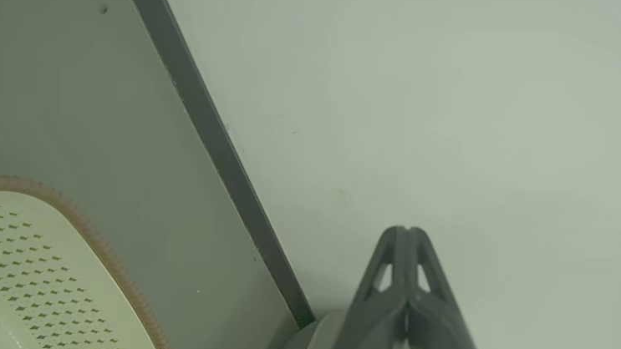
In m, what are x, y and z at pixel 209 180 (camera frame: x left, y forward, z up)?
(0.174, 0.773, -0.013)

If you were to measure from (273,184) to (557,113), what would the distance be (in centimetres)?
48.9

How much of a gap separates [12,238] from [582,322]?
84.1 cm

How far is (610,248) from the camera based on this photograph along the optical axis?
22.44 inches

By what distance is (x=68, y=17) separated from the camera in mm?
593

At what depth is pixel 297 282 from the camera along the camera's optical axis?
0.867m

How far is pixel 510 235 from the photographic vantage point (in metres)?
0.633

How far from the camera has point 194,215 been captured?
0.729 meters

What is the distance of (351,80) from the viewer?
0.624 meters

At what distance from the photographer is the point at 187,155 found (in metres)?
0.740

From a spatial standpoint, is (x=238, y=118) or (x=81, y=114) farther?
(x=238, y=118)

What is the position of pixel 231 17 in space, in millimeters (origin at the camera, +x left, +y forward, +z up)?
(109, 651, 229)

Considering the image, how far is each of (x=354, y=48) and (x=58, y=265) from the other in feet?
1.448

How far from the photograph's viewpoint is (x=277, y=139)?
71.9 cm

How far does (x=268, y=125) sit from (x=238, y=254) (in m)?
0.262

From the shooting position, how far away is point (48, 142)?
542mm

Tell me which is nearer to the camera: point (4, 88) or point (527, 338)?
point (4, 88)

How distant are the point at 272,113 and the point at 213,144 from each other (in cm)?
13.1

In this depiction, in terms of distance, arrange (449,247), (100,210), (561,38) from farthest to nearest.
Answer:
(449,247) > (100,210) > (561,38)

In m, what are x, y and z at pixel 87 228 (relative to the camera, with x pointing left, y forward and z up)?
(0.192, 0.391, -0.048)

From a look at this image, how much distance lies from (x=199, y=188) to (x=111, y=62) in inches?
8.90

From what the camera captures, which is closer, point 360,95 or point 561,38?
point 561,38

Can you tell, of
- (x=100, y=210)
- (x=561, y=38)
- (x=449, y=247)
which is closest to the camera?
(x=561, y=38)
